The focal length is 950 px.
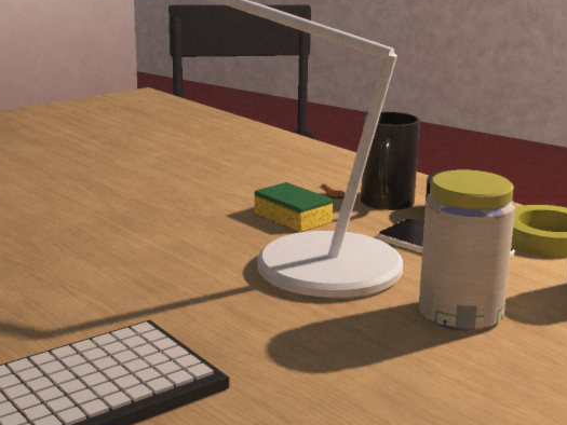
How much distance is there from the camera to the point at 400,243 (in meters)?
1.09

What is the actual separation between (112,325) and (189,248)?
199mm

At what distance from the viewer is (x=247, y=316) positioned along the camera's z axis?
92.5 centimetres

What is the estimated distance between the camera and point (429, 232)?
0.89 metres

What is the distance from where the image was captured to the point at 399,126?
1178 mm

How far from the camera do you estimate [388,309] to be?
94.3 cm

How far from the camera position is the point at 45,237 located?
111.1 cm

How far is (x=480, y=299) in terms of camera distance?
0.88 metres

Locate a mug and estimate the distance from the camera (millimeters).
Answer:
(391,163), 1194 millimeters

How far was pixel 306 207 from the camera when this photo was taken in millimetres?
1130

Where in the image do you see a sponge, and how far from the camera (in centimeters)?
(293, 206), 113.3 centimeters

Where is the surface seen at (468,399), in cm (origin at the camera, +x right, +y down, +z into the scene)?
(15.3, 15.6, 78.4)

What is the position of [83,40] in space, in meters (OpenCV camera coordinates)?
(-0.463, -0.400, 2.228)

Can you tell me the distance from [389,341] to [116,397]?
26.3 cm
